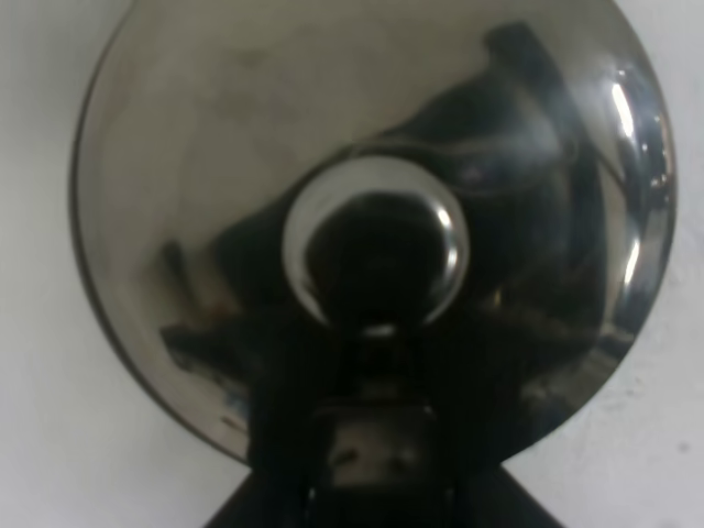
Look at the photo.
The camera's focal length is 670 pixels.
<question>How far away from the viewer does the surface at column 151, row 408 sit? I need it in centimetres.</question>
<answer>Close to 20.3 centimetres.</answer>
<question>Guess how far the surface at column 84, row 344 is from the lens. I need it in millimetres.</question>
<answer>The depth is 200 millimetres.</answer>
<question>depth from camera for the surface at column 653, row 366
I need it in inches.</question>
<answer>About 7.4 inches from the camera.</answer>
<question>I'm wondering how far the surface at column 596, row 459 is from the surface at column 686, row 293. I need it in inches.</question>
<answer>They're about 2.1 inches apart.</answer>
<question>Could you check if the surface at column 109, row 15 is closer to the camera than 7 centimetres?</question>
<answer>no</answer>
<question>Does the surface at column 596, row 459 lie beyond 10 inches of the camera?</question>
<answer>no</answer>
